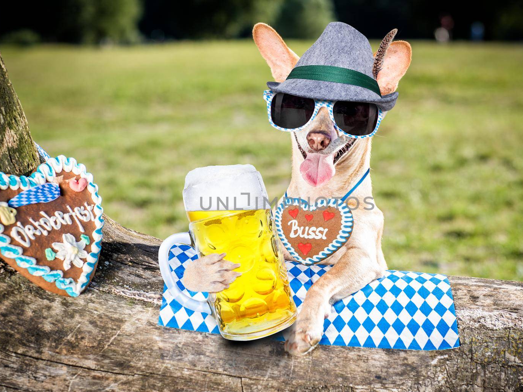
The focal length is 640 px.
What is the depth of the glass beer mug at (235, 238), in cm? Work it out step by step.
Opposite edges: (230, 165), (230, 340)
True size: about 19.2 cm
Apparent size = 340 - 165 = 175 px
Distance from the camera = focal length * true size / apparent size = 640 * 19.2 / 175 = 70.2 cm
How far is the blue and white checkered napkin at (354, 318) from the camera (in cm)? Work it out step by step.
Opposite edges: (163, 284), (457, 320)
True size: about 36.5 cm
Apparent size = sqrt((457 - 163)^2 + (320 - 284)^2) = 296 px
Distance from the camera = focal length * true size / apparent size = 640 * 36.5 / 296 = 78.9 cm
